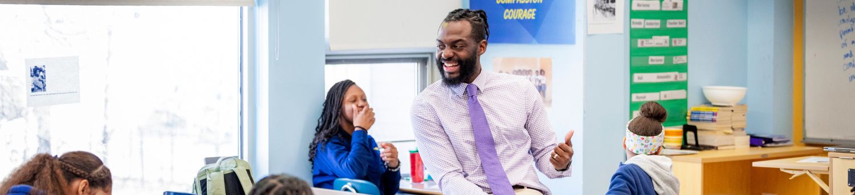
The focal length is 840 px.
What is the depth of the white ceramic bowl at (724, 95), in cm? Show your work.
Opposite edges: (702, 91), (746, 93)
Real span ≈ 30.9 cm
Span in the image = √((746 − 702)² + (93 − 91)²) = 44 px
Distance = focal length × real span ÷ span in the image = 840 × 30.9 ÷ 44 = 589.9 cm
